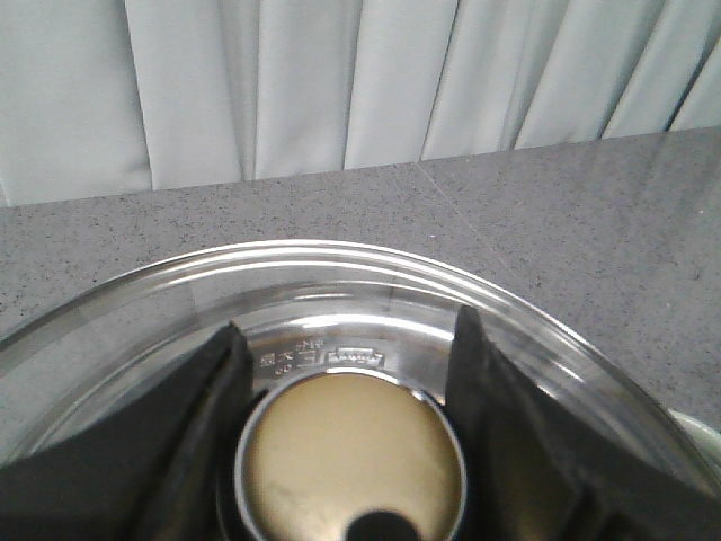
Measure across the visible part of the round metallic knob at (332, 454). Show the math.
Physical size ≈ 3.9 cm
Edge pixels: (237, 454), (460, 454)
Size in pixels = 460 - 237 = 223 px
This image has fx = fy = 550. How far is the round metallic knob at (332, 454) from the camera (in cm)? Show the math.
Depth = focal length * physical size / size in pixels = 550 * 3.9 / 223 = 9.6 cm
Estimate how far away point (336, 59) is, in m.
0.507
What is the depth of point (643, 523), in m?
0.061
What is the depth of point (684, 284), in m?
0.493
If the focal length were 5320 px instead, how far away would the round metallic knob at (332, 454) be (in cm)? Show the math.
Depth = focal length * physical size / size in pixels = 5320 * 3.9 / 223 = 93.0 cm
